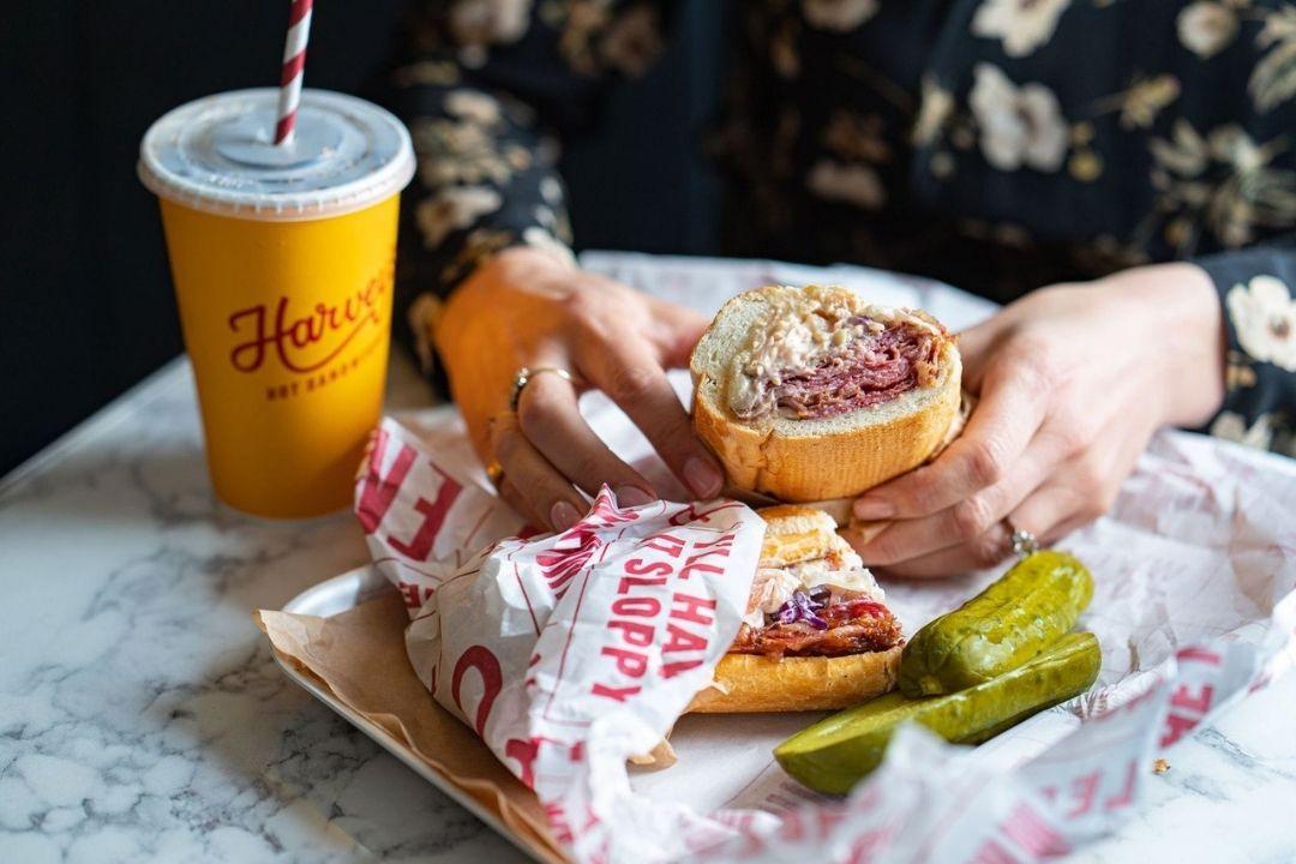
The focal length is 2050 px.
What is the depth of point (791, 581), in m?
0.653
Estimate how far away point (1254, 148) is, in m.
0.870
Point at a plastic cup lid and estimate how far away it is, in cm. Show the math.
Pixel: (269, 173)
Endpoints: (142, 157), (411, 157)
Span in the image = 411 - 142 = 269 px
Real span ≈ 9.1 cm
Depth = focal length × real span / span in the image = 2050 × 9.1 / 269 = 69.3 cm
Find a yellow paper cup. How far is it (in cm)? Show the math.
Pixel: (285, 287)
Endpoints: (269, 88), (295, 516)
Span in the image = √((295 - 269)² + (516 - 88)²) = 429 px
Real span ≈ 14.7 cm
Depth = focal length × real span / span in the image = 2050 × 14.7 / 429 = 70.2 cm
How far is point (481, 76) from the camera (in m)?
0.944
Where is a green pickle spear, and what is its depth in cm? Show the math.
Pixel: (940, 714)
Endpoints: (784, 768), (1101, 659)
Span in the image = √((1101 - 784)² + (768 - 659)²) = 335 px
Real span ≈ 10.1 cm
Depth = focal length × real span / span in the image = 2050 × 10.1 / 335 = 61.8 cm
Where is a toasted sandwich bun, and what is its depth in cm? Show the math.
Pixel: (814, 439)
Endpoints: (695, 393), (943, 439)
Span in the image = √((943 - 695)² + (439 - 393)²) = 252 px
Real span ≈ 8.2 cm
Depth = focal length × real span / span in the image = 2050 × 8.2 / 252 = 66.7 cm
